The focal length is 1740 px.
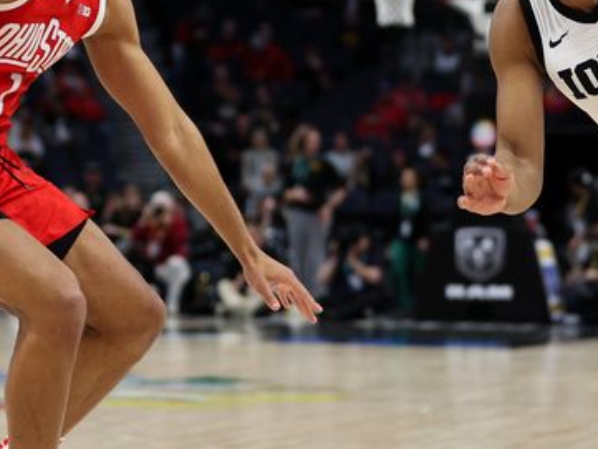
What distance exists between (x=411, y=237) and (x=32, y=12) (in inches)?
491

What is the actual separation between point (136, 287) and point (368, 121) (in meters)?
16.8

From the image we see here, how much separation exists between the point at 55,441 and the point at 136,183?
61.4 ft

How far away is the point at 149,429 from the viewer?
348 inches

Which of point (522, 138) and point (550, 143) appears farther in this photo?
point (550, 143)

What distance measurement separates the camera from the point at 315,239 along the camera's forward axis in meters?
18.2

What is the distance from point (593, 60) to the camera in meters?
5.01

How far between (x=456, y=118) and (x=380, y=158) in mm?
1384

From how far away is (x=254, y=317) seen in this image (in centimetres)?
1782

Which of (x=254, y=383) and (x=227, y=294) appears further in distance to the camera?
(x=227, y=294)

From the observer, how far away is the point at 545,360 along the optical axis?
42.0 ft

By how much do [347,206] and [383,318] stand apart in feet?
7.02

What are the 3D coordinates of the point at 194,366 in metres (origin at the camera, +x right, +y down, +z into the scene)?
(-0.74, 1.01, 12.42)

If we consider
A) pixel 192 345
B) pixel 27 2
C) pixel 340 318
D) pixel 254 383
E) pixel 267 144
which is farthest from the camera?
pixel 267 144

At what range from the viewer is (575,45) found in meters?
5.04

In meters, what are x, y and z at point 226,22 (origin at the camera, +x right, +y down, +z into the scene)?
(-1.08, -3.00, 25.82)

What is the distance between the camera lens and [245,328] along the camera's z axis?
16.2 metres

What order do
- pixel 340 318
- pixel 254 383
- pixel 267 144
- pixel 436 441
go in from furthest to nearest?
pixel 267 144 → pixel 340 318 → pixel 254 383 → pixel 436 441

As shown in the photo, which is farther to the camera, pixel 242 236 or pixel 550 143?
pixel 550 143

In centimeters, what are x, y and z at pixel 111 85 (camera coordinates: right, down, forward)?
(-58, -43, 537)

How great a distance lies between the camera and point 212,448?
8.15 m

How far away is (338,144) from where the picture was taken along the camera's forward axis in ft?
65.0

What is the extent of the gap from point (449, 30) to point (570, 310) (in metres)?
7.77
